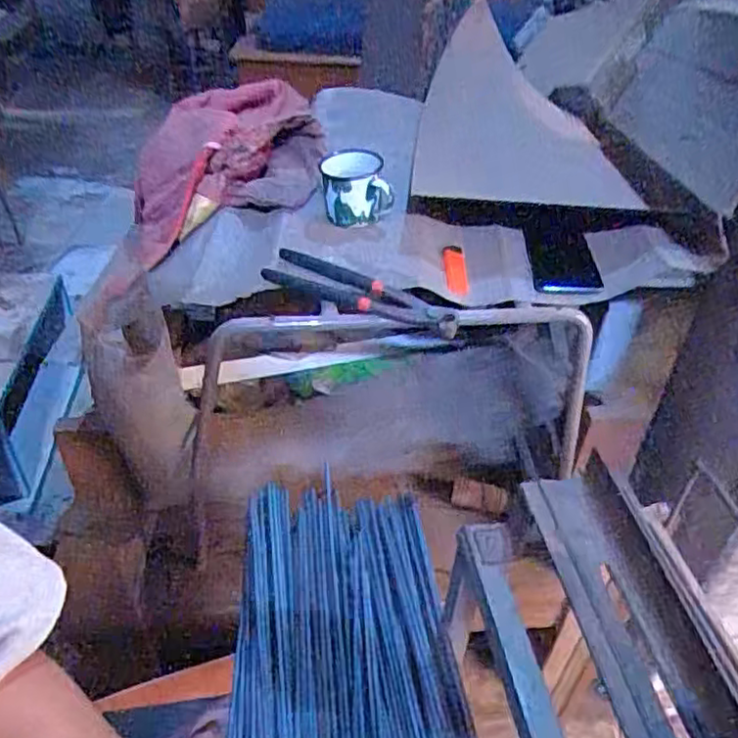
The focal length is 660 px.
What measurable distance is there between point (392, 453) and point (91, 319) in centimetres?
49.1

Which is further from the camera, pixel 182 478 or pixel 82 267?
pixel 82 267

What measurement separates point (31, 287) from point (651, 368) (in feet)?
4.57

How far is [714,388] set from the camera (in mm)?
845

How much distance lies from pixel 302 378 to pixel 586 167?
0.81 meters

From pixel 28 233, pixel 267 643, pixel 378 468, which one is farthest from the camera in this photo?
pixel 28 233

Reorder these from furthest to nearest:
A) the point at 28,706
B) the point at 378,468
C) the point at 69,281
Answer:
the point at 69,281, the point at 378,468, the point at 28,706

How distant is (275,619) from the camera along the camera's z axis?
622mm

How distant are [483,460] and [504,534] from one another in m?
0.50

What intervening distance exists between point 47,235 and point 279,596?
233.8 cm

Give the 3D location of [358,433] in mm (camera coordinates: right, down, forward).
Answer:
(-17, 106, 1086)

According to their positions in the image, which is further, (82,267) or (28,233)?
(28,233)

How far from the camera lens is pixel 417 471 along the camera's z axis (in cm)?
105.9

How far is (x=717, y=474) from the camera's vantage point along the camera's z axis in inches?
32.35

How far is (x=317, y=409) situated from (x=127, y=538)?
0.36m

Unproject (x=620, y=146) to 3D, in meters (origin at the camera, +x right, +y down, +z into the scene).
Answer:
(0.507, -0.449, 1.328)

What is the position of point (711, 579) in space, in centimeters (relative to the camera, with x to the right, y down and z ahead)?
(45.7, 28.2, 87.3)

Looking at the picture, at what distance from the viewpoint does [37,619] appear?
1.077ft

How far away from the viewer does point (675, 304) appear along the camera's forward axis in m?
1.10

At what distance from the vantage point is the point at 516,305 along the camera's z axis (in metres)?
0.71

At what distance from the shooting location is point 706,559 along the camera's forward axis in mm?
860

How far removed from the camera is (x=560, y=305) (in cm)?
71.9

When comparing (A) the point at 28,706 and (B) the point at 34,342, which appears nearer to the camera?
(A) the point at 28,706
